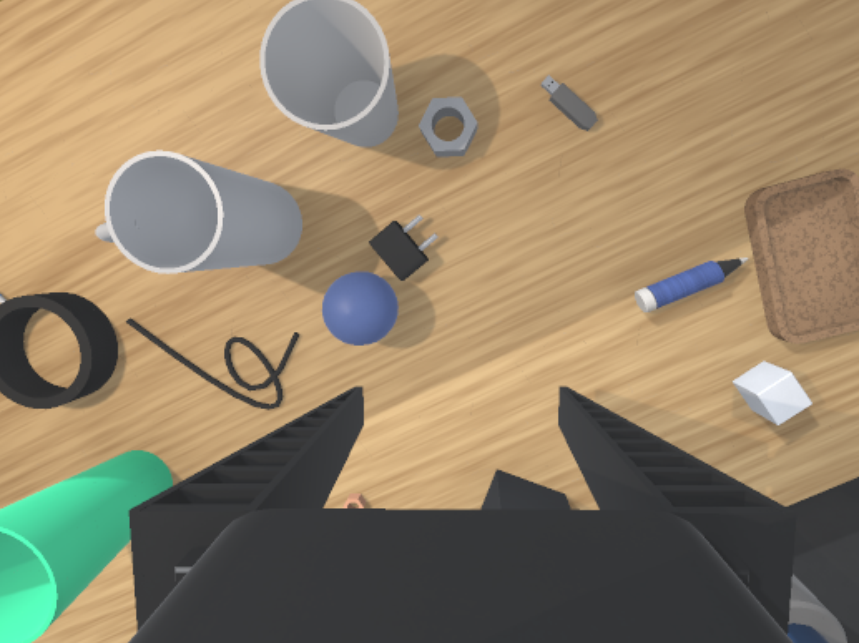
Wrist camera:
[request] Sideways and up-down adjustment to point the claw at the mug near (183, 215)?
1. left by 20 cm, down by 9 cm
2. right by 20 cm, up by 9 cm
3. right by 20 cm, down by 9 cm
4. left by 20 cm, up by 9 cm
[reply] 4
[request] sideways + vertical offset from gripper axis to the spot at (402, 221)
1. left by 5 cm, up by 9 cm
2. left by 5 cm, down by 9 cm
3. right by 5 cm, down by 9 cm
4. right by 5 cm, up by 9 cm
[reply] 1
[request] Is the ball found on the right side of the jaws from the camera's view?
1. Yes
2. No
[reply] 2
